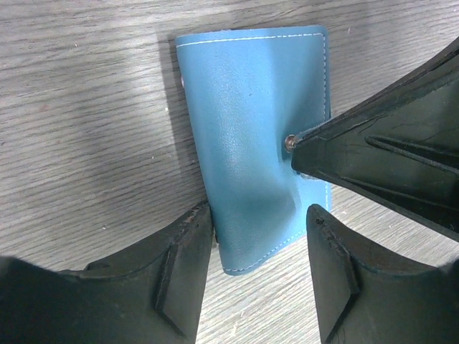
In the photo, the metal snap near (290, 142) is found to the right of the gripper.
The fingertips would come level with the teal-blue card holder near (253, 122) after a forward move of two centimetres.
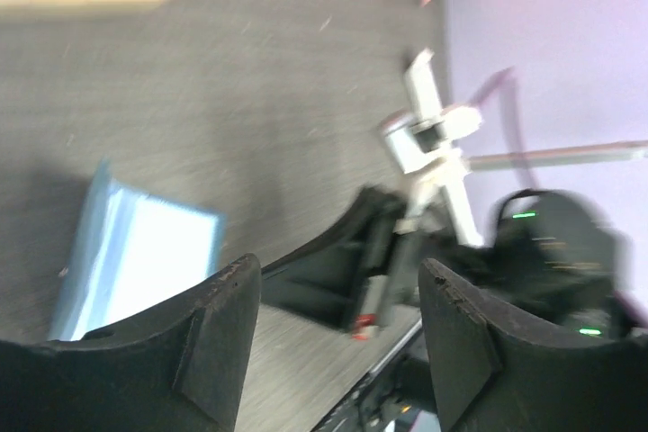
In the photo, the wallet near (142, 262) is found to the left of the gripper.
The fingertips would come level with the wallet near (142, 262) after a forward move of five centimetres.
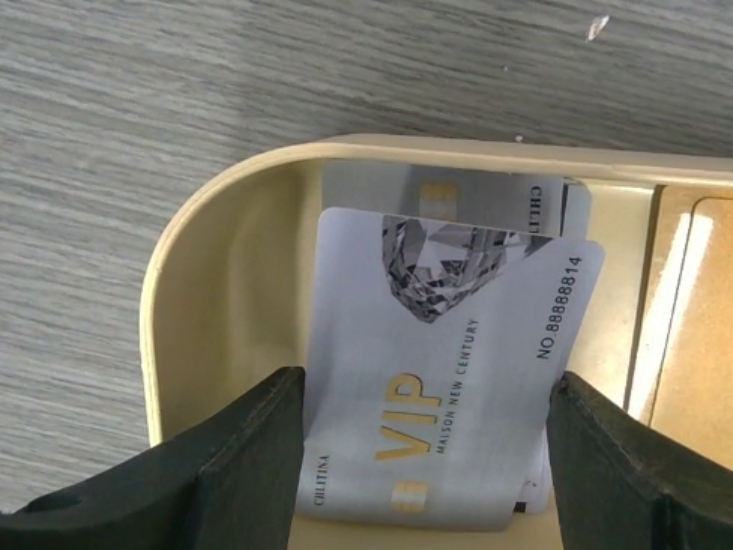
In the photo, the tray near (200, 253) is found to the left of the gripper.
The fingertips would come level with the tray after a forward move of one centimetre.
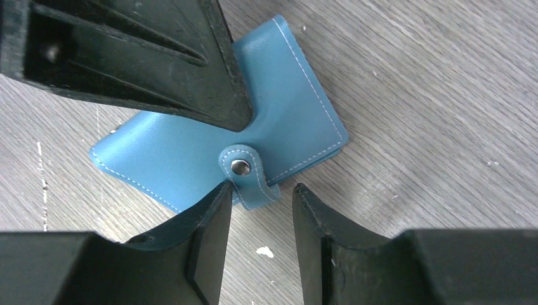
In the photo, the card holder near (292, 115) is found to the right of the gripper.
The fingertips would come level with the card holder near (292, 115) after a forward move of one centimetre.
